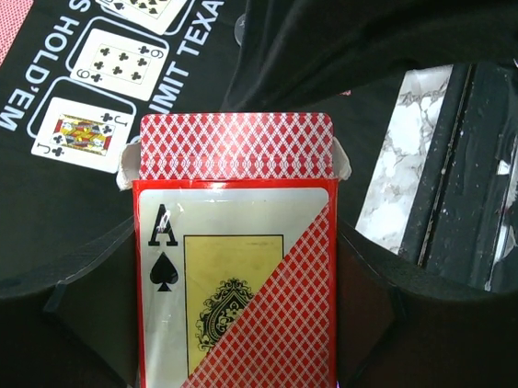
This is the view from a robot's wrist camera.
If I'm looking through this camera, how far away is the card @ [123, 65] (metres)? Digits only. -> 0.380
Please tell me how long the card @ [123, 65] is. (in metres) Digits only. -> 0.088
